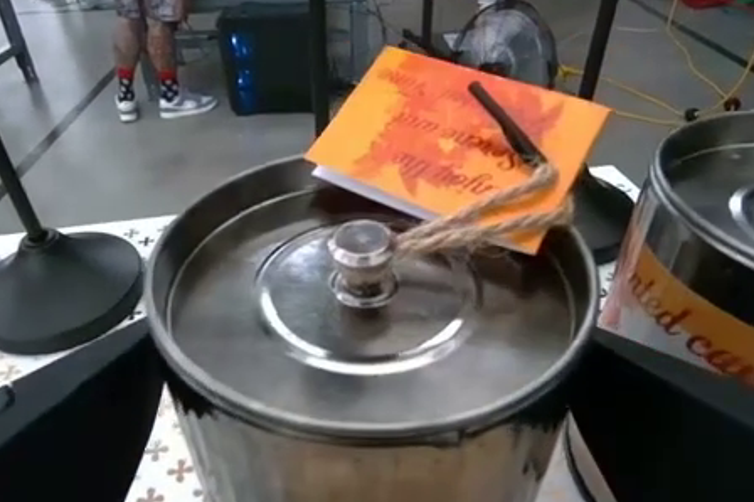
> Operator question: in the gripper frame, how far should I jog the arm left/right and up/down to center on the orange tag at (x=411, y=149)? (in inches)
right: 0.4, then up: 1.4
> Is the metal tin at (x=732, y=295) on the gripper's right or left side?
right
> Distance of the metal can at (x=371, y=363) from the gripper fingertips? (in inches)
1.0
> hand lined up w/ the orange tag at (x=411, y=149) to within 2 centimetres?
Nope
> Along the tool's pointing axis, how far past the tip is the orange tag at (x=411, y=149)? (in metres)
0.021
